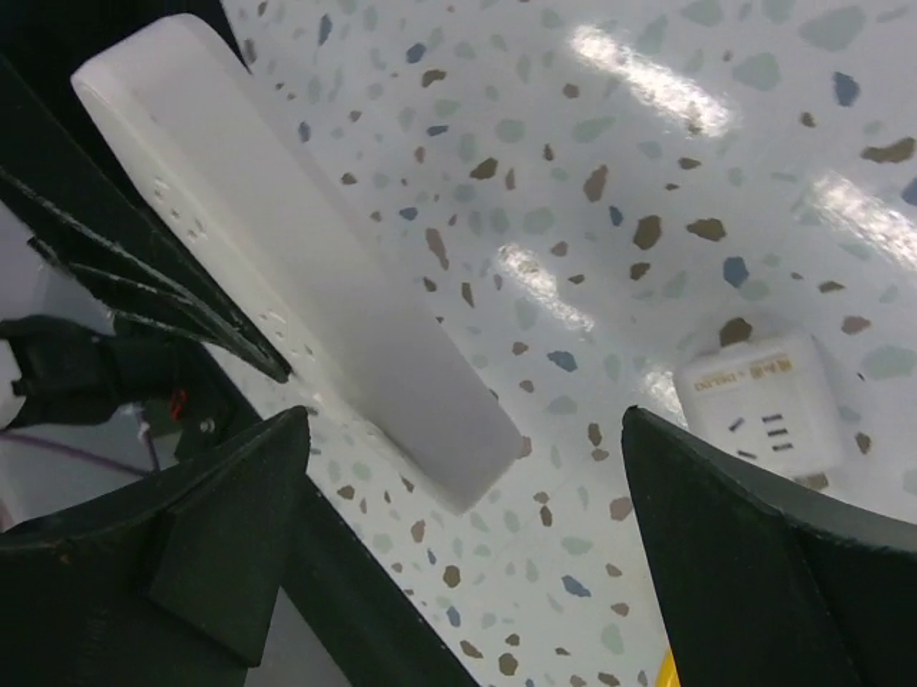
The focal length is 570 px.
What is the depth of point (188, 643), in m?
0.086
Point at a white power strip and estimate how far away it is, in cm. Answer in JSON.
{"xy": [202, 143], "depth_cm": 12.4}
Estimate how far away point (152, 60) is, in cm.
11.9
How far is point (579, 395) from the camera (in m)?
0.339
